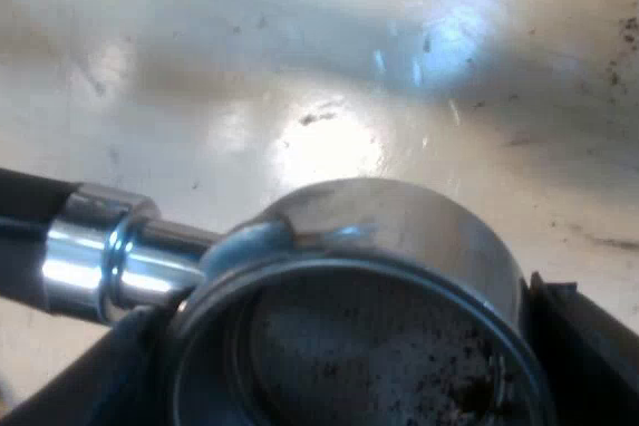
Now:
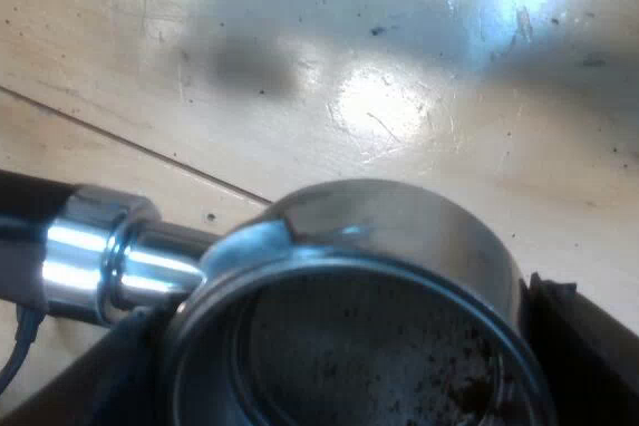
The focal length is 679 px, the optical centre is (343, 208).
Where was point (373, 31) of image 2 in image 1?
[301, 121]
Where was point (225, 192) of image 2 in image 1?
hidden
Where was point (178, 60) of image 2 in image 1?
[104, 161]
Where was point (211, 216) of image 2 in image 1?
hidden
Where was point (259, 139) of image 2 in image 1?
hidden
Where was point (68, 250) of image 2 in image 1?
moved
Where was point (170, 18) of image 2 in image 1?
[91, 119]
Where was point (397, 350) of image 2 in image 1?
moved
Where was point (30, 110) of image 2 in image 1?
out of view
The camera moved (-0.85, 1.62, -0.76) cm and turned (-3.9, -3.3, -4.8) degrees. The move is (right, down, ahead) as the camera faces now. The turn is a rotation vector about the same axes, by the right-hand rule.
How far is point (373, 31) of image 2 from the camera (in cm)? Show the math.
Same point in image 1: (301, 121)
Lens distortion: small
Without the rotation = (301, 121) rotated by (3.9, 3.3, 4.8) degrees = (349, 72)
Shift in y = 72 - 31 = 41 px
Pixels from centre = 72 - 208 = -136 px
Depth = (focal length * move down - pixels from centre * move ahead) / shift = (679 * 1.62 - (-136) * (-0.76)) / 41 = (1099.98 - 103.36) / 41 = 996.62 / 41 = 24.3 cm
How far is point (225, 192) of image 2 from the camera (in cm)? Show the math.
Same point in image 1: hidden, so can't triangulate
Depth ≈ 29.1 cm
